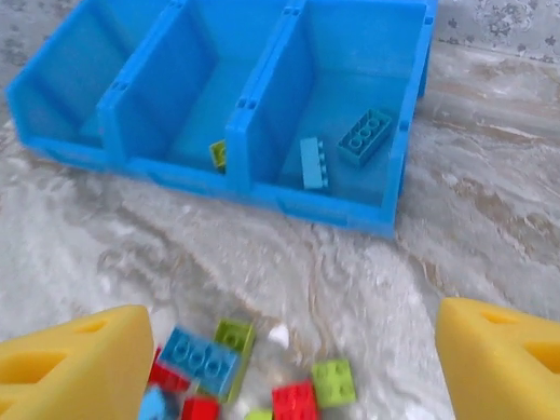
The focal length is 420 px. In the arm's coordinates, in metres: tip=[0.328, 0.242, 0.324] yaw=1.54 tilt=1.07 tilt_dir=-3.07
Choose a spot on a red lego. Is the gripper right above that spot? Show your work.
Red lego: at (163, 377)
Where the gripper would land: below the picture
Error right in the picture: about -0.168 m
Error up in the picture: about 0.036 m
Picture right, in the arm's axes = (cos(yaw), sin(yaw)) = (cos(1.54), sin(1.54)) = (0.031, 1.000)
Picture up, in the arm's axes = (-sin(yaw), cos(yaw)) = (-1.000, 0.031)
Move = error right * picture right + error up * picture up = -0.168 * (0.031, 1.000) + 0.036 * (-1.000, 0.031) = (-0.041, -0.167) m
Target = tip + move = (0.328, 0.242) + (-0.041, -0.167) = (0.287, 0.075) m
Length of the move = sqrt((-0.041)^2 + (-0.167)^2) = 0.172 m
Lined up (within 0.02 m)? 0.172 >= 0.02, so no
